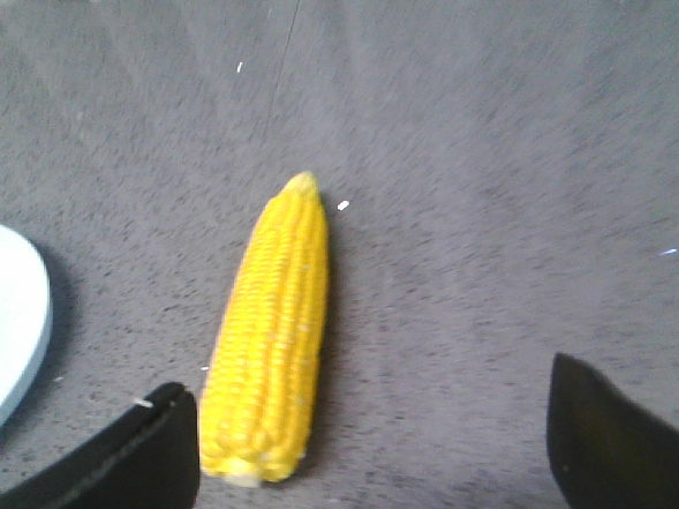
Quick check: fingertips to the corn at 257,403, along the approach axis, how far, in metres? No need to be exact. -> 0.10 m.
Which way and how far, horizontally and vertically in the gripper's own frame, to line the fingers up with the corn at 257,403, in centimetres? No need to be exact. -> 5 cm left; 6 cm down.
